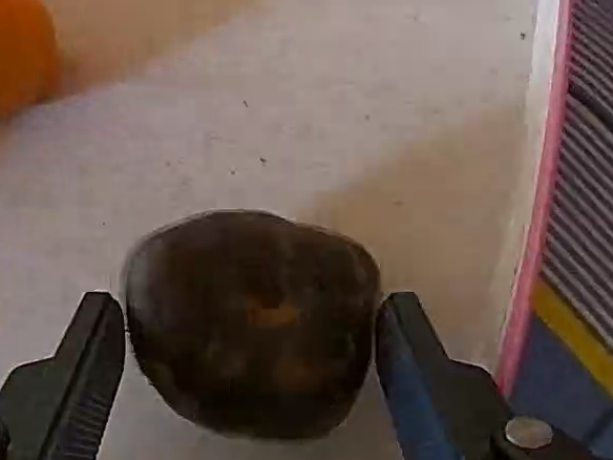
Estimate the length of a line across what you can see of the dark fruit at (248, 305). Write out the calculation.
Physical size ≈ 4.4 cm
Edge pixels: (232, 434), (260, 211)
Size in the image = √((260 - 232)² + (434 - 211)²) = 225 px
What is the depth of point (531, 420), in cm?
7.8
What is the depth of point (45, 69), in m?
0.168
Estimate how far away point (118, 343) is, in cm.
11.2
